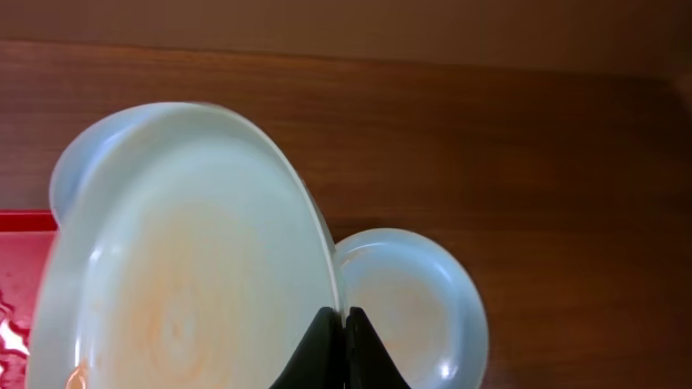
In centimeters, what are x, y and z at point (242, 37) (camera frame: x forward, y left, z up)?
(42.0, 12.3, 18.6)

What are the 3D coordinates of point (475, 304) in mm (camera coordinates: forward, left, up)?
(352, -126, -107)

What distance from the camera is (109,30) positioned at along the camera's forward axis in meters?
0.388

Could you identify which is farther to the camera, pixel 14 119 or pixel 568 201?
pixel 568 201

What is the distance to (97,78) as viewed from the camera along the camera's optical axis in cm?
39.2

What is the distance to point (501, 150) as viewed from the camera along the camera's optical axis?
47.1cm

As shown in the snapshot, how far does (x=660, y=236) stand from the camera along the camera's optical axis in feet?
1.533

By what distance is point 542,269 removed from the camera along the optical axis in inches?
16.20

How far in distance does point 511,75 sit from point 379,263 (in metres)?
0.365

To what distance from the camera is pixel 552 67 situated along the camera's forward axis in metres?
0.545

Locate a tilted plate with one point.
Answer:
(179, 283)

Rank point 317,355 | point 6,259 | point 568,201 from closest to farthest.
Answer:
1. point 317,355
2. point 6,259
3. point 568,201

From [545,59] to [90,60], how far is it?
597 millimetres

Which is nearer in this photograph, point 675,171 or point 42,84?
point 42,84

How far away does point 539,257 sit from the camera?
417 mm

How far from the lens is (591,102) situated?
545 mm

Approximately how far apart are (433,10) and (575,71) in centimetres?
29.2

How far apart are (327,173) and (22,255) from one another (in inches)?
11.36
